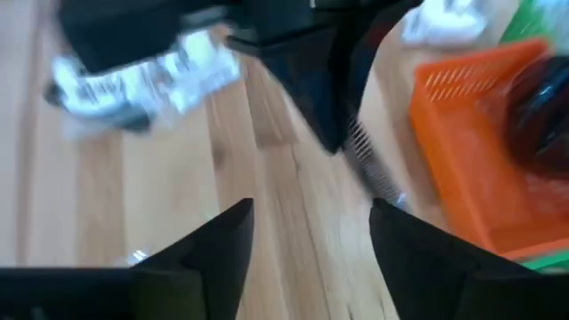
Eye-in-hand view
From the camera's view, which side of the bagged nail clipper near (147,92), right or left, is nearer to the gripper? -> right
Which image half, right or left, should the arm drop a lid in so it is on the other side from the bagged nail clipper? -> right
